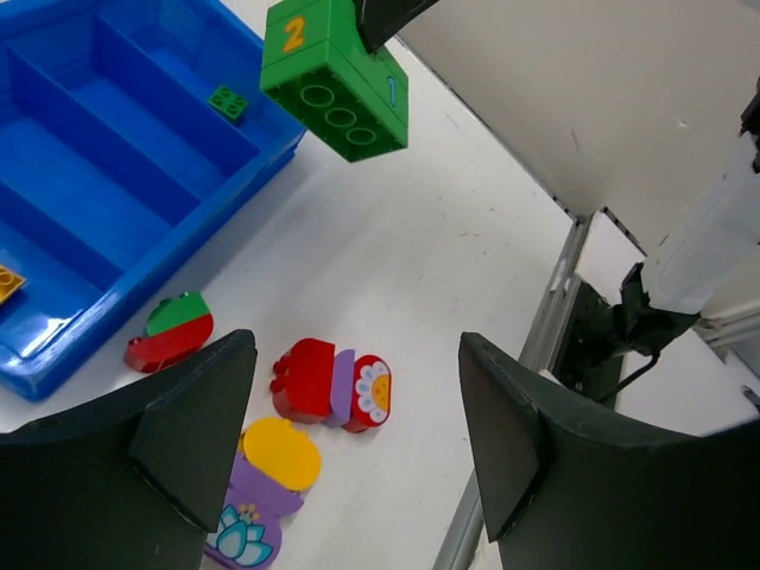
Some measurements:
I need to center on the red brick seen at [311, 378]. Shift left or right? Return JSON.
Answer: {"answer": "left"}
The blue tray seen at [84, 202] right of the gripper? Return JSON.
Answer: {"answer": false}
I need the approach-axis distance from the fingertips to the red brick seen at [311, 378]. Measure in cm. Return JSON.
Answer: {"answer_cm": 10.1}
